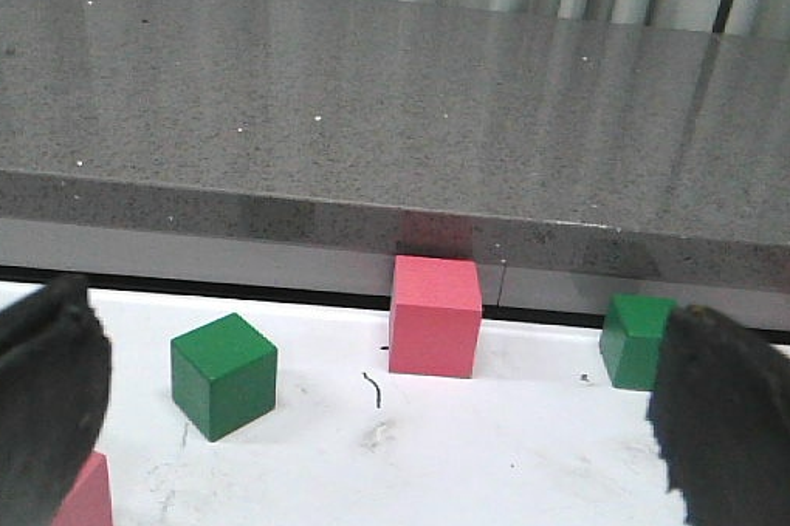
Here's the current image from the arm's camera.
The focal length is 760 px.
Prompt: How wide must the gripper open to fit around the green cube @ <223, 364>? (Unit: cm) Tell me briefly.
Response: The estimated width of the green cube @ <223, 364> is 7.5 cm.

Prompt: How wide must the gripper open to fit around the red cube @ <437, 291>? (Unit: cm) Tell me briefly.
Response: The breadth of the red cube @ <437, 291> is about 6.1 cm.

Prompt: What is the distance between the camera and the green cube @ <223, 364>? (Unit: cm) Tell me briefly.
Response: In camera coordinates, the green cube @ <223, 364> has a depth of 45.7 cm.

